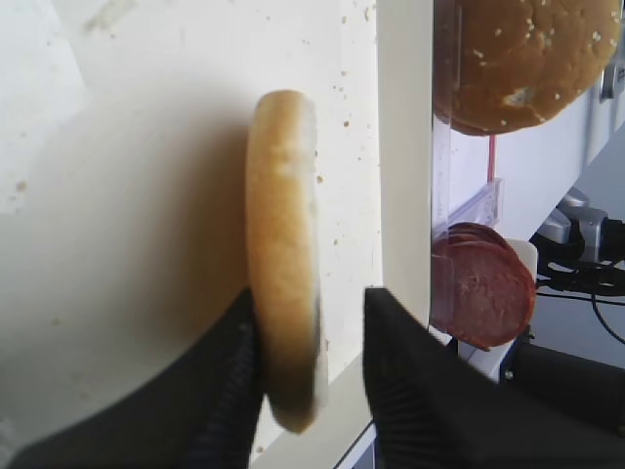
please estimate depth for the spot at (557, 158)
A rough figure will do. It's roughly 62 cm from the lens.
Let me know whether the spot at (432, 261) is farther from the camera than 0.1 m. Yep
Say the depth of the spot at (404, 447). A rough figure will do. Looks like 8 cm.
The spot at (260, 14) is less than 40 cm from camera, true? Yep
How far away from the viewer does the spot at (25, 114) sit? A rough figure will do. Close to 11 cm.
